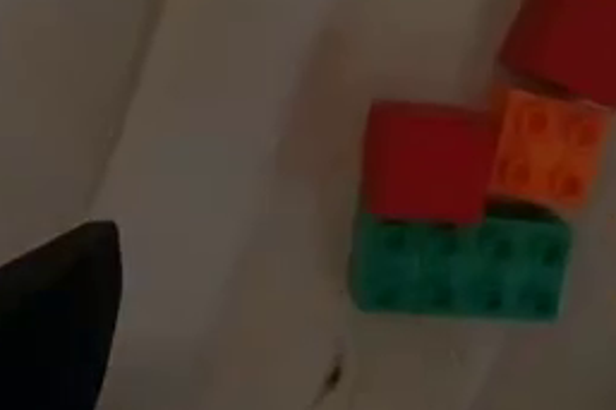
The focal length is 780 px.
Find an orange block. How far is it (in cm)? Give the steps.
Position in the image: (552, 128)
Edges: (534, 203), (555, 97)
Size in the image = √((555 - 534)² + (203 - 97)²) = 108 px
Real size ≈ 3.2 cm
Distance = focal length × real size / size in the image = 780 × 3.2 / 108 = 23.1 cm
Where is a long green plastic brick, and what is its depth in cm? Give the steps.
Position in the image: (482, 272)
Edges: (352, 257), (565, 270)
Size in the image = √((565 - 352)² + (270 - 257)²) = 213 px
Real size ≈ 6.5 cm
Distance = focal length × real size / size in the image = 780 × 6.5 / 213 = 23.8 cm
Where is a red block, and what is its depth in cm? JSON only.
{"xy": [583, 27], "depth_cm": 21.5}
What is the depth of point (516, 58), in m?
0.227
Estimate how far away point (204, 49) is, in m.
0.233
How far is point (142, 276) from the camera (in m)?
0.244
